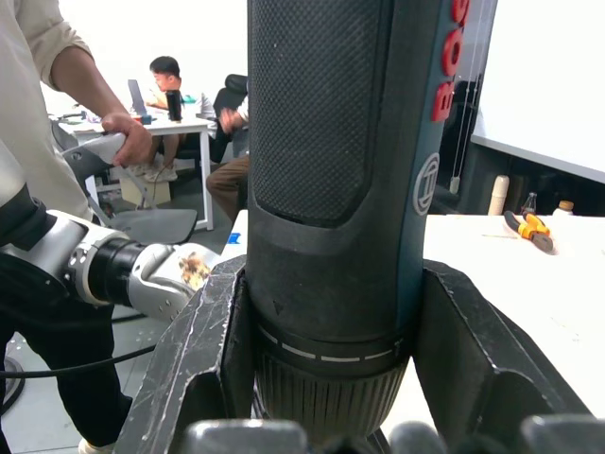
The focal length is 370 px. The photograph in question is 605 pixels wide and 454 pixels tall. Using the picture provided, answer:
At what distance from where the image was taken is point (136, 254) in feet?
0.919

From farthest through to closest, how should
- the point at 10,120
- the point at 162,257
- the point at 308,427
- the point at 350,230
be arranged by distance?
the point at 10,120 > the point at 162,257 > the point at 308,427 > the point at 350,230

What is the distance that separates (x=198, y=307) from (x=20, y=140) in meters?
0.664

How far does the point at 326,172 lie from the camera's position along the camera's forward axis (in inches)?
2.42

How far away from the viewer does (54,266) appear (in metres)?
0.273

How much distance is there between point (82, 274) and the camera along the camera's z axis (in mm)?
279

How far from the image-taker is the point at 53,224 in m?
0.285

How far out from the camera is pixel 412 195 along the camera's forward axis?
0.211ft

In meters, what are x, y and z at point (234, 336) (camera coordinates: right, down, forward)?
(-0.012, 0.019, 0.063)

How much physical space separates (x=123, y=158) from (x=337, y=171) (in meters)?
0.697

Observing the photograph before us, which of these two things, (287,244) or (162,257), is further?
(162,257)

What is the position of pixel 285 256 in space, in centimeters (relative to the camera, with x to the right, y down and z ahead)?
(-0.3, 0.6, 6.8)

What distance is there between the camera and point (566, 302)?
453 millimetres

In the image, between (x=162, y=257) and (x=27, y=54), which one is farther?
(x=27, y=54)

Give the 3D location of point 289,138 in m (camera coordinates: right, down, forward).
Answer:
(-0.002, -0.014, 0.062)

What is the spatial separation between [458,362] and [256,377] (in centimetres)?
4.8

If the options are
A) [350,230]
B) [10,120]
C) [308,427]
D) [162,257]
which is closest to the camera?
[350,230]

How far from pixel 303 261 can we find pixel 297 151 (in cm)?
1.9

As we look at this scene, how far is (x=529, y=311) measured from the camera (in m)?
0.431

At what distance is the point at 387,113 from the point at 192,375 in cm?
5.1

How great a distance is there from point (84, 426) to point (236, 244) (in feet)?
2.357

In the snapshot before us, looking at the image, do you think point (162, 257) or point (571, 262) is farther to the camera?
point (571, 262)

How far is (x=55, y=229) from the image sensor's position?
0.284m
